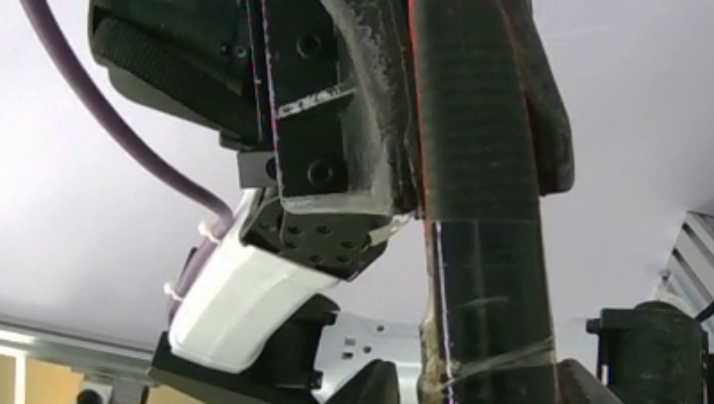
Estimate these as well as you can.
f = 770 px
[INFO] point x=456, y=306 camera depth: 4.2 in
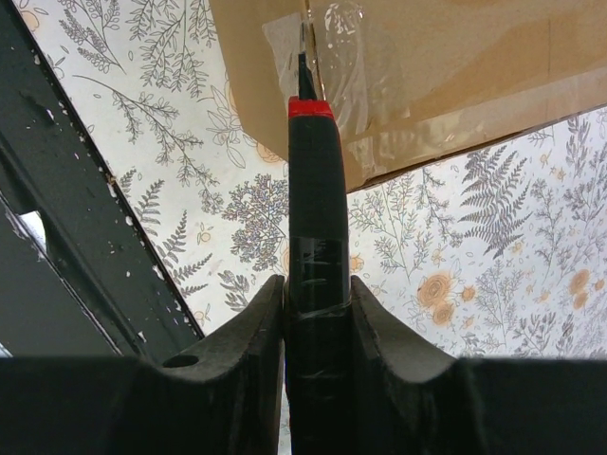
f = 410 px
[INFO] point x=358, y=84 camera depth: 6.3 in
